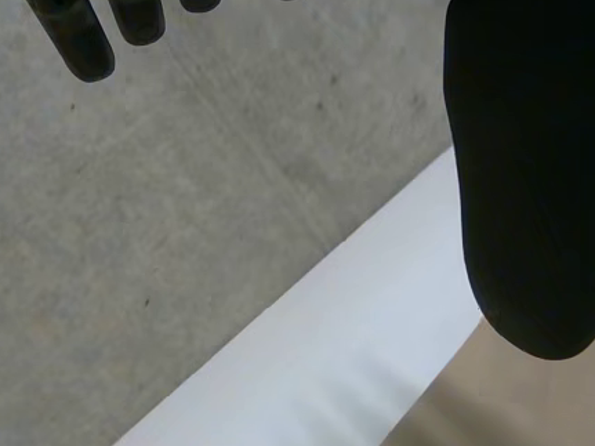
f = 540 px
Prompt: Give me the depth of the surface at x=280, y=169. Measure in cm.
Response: 66.2

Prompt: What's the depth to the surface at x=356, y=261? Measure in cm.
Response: 59.5

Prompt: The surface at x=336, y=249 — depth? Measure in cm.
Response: 67.9

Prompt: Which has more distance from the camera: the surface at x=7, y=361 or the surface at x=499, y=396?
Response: surface at x=7, y=361

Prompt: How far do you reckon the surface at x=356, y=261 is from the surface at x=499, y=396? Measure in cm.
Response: 30.9

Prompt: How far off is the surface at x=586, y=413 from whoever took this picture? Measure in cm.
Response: 25.1

